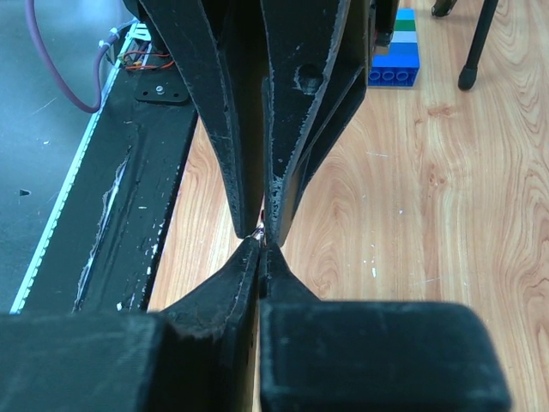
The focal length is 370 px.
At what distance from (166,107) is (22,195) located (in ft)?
0.63

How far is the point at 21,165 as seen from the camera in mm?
431

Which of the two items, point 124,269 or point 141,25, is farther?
point 141,25

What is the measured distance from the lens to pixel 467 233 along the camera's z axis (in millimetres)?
360

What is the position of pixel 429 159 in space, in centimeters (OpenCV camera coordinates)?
(16.8, -5.1, 39.7)

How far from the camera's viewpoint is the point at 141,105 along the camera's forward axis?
45.6 centimetres

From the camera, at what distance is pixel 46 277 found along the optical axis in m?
0.37

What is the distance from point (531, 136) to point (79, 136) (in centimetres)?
52.0

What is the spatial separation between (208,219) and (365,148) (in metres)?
0.19

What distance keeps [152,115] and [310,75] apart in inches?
15.36

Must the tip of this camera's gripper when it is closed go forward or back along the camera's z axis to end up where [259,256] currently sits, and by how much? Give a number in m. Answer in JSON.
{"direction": "back", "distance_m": 0.026}

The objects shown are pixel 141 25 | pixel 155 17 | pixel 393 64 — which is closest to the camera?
pixel 155 17

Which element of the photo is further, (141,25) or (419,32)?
(141,25)

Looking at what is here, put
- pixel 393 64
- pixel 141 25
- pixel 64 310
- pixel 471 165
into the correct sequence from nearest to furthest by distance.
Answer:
pixel 64 310 → pixel 471 165 → pixel 393 64 → pixel 141 25

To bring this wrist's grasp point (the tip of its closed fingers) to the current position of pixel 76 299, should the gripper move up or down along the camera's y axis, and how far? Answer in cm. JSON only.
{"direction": "down", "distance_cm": 7.4}

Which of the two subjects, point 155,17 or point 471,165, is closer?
point 155,17

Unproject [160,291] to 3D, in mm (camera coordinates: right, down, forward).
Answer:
(-111, 83, 359)

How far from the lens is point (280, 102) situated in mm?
109

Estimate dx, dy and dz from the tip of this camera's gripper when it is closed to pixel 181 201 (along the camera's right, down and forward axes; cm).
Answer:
(-9.5, -2.2, 24.9)

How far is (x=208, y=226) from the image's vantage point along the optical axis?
0.39 meters

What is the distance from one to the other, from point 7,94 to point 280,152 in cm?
52.0

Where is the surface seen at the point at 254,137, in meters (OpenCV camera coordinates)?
(-0.007, -0.024, 0.131)

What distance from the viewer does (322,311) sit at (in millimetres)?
35

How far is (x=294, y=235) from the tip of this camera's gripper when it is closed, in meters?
0.23

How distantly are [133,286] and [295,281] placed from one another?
1.005ft

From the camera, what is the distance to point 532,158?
0.39 m

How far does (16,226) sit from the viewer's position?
39.8 cm
